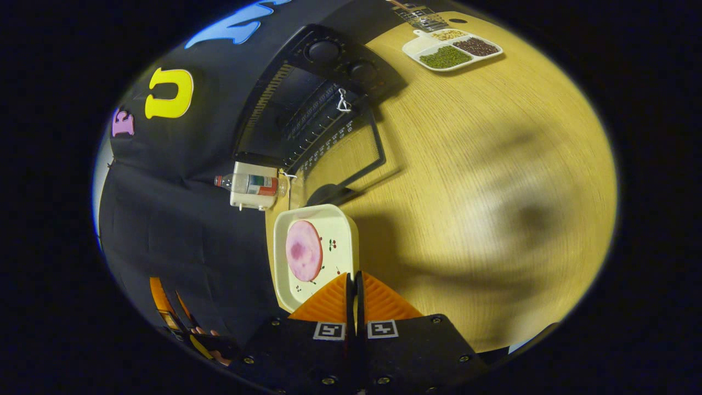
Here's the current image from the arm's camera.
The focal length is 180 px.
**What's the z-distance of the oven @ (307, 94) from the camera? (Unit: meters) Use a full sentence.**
In this image, the depth of the oven @ (307, 94) is roughly 0.315 m.

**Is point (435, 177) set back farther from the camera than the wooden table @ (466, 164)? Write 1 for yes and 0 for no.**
1

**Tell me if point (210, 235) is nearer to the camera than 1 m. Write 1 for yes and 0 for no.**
1

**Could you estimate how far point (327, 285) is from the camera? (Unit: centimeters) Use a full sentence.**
Measured from the camera, point (327, 285) is 11.4 cm away.

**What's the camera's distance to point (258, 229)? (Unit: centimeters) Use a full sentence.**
The z-distance from the camera to point (258, 229) is 82.8 cm.

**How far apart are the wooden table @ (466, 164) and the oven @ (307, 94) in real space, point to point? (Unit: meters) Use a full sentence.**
The vector from the wooden table @ (466, 164) to the oven @ (307, 94) has a length of 0.359 m.

